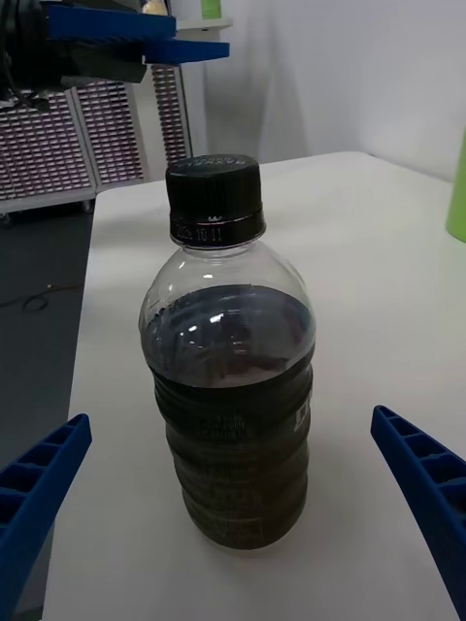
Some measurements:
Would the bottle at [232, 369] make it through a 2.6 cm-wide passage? no
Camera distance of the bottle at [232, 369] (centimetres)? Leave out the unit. 12.4
